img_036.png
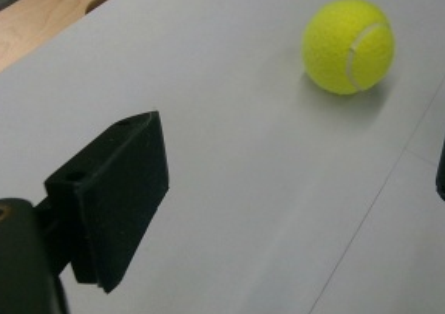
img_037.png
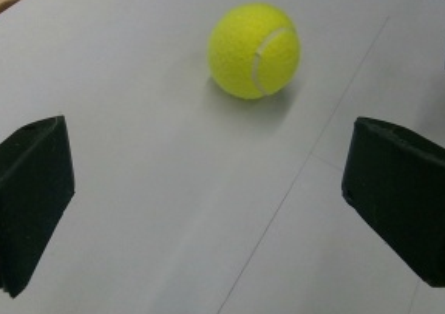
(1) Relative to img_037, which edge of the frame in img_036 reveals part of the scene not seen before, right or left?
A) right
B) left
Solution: B
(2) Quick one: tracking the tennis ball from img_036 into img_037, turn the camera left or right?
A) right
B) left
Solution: B
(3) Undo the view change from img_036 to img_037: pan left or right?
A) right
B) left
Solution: B
